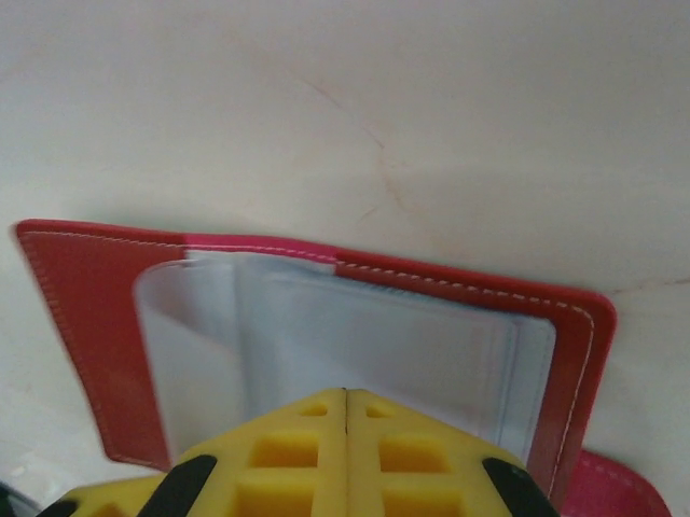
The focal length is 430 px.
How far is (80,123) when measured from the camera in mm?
124

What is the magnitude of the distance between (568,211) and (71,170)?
5.55 inches

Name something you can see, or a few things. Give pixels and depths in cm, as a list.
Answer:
- card holder (77, 312): 14.9 cm

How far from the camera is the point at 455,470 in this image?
6.1 centimetres

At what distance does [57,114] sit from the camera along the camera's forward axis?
12.6cm

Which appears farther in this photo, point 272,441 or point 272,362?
point 272,362

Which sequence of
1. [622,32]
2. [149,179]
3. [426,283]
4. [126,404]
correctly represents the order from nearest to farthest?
[622,32] → [426,283] → [149,179] → [126,404]

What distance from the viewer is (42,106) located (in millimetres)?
128

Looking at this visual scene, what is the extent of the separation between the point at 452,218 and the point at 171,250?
77mm

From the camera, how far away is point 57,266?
0.139m

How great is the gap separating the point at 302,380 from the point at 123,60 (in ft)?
0.322

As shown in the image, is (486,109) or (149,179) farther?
(149,179)

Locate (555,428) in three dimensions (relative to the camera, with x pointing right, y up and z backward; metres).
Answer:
(0.049, -0.039, -0.096)

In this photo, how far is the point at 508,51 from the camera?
0.242 ft

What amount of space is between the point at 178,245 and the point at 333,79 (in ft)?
0.205

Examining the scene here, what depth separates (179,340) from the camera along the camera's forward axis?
0.134m

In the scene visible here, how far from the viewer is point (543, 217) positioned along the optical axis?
0.081 metres

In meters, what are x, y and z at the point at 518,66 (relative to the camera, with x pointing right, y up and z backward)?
(0.031, 0.034, -0.074)
